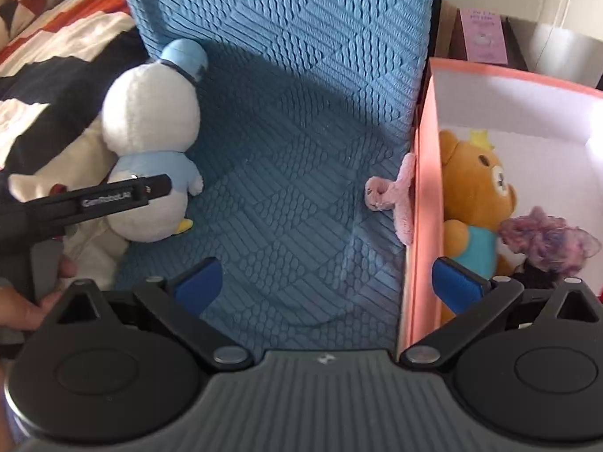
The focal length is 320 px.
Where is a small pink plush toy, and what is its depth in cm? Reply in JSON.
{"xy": [382, 193], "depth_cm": 37.1}
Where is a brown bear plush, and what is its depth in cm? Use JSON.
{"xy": [477, 194], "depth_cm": 28.4}
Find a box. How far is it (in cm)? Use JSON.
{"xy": [566, 141], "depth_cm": 40.3}
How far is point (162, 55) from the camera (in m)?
0.344
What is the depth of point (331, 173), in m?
0.419
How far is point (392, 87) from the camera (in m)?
0.358
